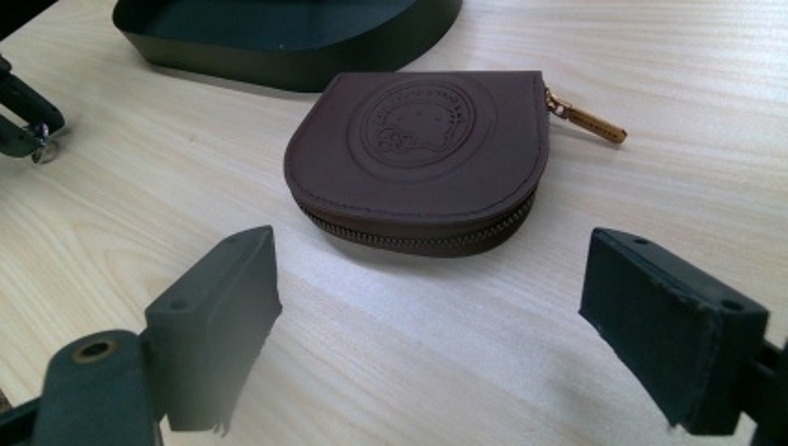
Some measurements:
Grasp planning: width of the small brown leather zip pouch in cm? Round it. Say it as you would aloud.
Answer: Ten centimetres.
